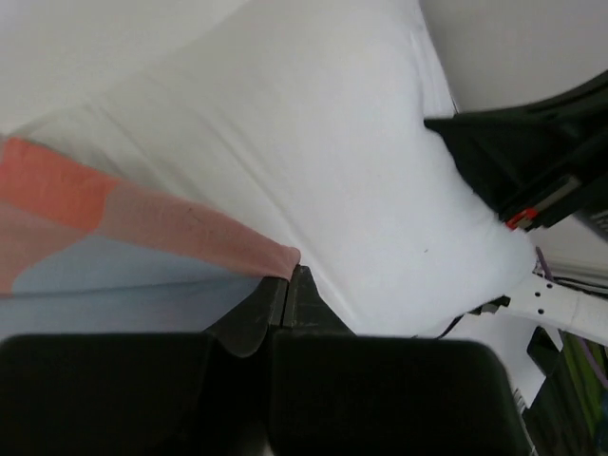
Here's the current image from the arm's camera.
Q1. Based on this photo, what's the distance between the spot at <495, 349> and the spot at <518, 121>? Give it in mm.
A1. Around 686 mm, point to point.

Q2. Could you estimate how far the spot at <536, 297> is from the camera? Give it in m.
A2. Around 0.478 m.

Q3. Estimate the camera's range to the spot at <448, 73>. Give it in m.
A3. Estimated at 0.679 m.

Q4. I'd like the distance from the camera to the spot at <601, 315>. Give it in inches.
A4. 17.8 in, roughly.

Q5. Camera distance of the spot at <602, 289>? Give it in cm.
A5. Somewhere near 74.9 cm.

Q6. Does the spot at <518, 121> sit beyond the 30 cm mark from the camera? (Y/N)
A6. N.

